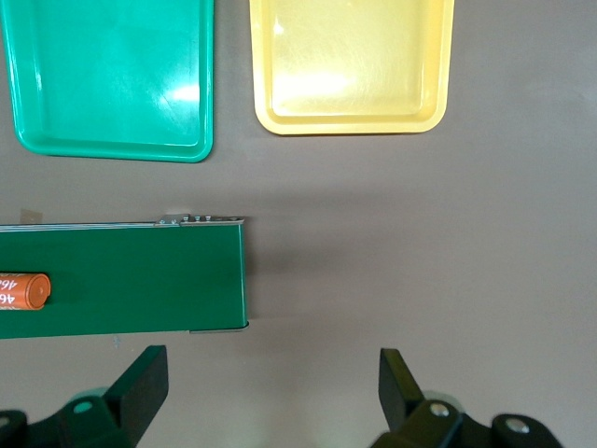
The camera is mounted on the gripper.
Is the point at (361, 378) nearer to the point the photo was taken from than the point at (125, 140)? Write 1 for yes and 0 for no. 0
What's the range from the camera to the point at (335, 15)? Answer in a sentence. From the viewpoint of this photo, the point at (335, 15) is 48.5 centimeters away.
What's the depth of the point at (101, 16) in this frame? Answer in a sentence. From the viewpoint of this photo, the point at (101, 16) is 46.4 centimeters away.
